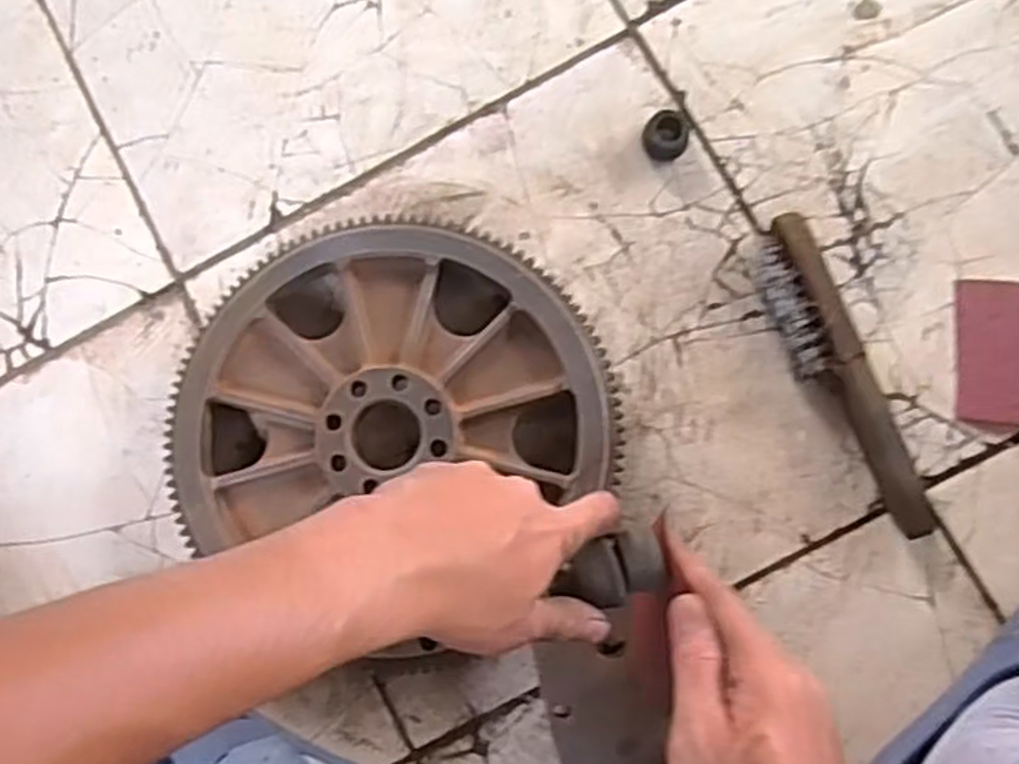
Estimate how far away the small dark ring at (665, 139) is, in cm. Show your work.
Edge pixels: (665, 109), (665, 163)
Real size across the line of sight ≈ 4.0 cm
Size in the image = 163 - 109 = 54 px
Focal length ≈ 870 px
Depth = focal length · real size / size in the image = 870 · 4.0 / 54 = 64.4 cm
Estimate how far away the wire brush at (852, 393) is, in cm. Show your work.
Edge pixels: (782, 214), (922, 536)
Real size across the line of sight ≈ 24.6 cm
Size in the image = √((922 - 782)² + (536 - 214)²) = 351 px
Depth = focal length · real size / size in the image = 870 · 24.6 / 351 = 61.0 cm
